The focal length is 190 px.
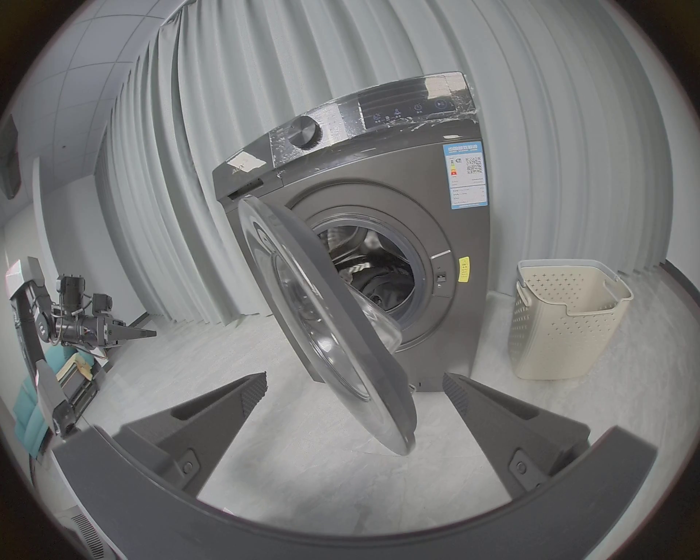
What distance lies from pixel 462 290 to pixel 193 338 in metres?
1.98

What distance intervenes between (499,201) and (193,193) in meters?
1.65

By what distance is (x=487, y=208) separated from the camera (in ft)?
0.90

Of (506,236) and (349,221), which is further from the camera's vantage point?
(506,236)

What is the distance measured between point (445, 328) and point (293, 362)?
2.459 ft

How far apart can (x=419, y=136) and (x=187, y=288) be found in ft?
5.53

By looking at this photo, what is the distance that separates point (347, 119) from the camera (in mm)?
260

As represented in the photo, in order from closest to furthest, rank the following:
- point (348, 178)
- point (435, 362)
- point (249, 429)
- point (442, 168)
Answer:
point (442, 168) → point (348, 178) → point (435, 362) → point (249, 429)

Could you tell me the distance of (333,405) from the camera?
24.79 inches

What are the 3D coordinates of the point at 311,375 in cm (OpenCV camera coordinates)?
(-15.6, 38.7, 70.7)

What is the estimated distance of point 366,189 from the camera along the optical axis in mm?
325

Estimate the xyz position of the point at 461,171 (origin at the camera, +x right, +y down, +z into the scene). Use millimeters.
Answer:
(182, -178, 259)

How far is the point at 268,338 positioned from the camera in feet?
3.64

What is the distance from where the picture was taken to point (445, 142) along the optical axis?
0.799 ft

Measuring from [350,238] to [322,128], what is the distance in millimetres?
425

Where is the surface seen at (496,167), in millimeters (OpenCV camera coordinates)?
(608, -467, 596)

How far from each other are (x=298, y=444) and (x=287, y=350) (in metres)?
0.52

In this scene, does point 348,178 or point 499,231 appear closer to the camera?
point 348,178

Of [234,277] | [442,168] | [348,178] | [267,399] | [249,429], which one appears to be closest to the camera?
[442,168]

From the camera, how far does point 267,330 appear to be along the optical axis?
47.02 inches

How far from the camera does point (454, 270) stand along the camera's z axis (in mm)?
351

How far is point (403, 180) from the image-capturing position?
11.59 inches

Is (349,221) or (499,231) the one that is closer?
(349,221)
